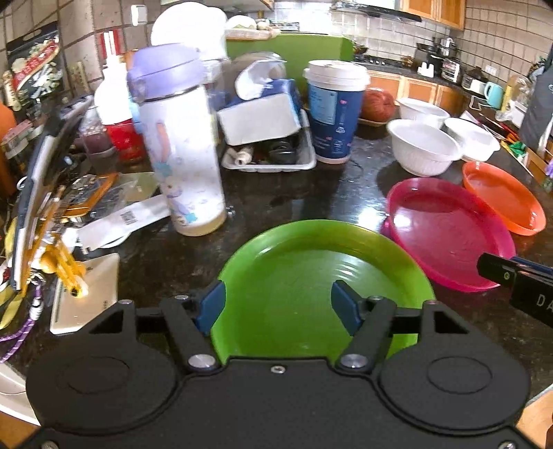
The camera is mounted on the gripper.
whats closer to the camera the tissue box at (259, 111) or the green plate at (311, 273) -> The green plate.
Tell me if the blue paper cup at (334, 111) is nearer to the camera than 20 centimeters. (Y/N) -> N.
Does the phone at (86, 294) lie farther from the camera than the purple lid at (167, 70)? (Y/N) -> Y.
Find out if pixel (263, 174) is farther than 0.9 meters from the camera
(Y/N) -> N.
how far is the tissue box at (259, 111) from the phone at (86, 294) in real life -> 31.1 centimeters.
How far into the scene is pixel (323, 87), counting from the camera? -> 30.4 centimeters.
